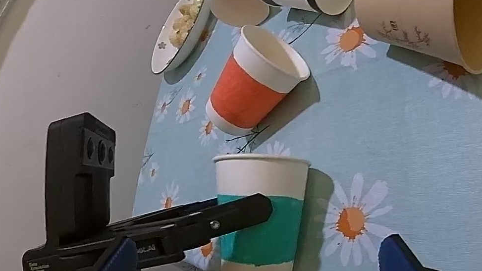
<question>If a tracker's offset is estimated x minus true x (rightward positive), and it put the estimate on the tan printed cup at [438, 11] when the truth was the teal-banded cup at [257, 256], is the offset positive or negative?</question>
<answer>positive</answer>
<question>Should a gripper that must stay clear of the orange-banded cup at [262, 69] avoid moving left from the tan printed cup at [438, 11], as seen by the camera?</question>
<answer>yes</answer>
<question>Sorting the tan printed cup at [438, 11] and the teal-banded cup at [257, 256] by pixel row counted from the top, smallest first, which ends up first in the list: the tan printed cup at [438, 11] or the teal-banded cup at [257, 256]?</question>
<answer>the tan printed cup</answer>
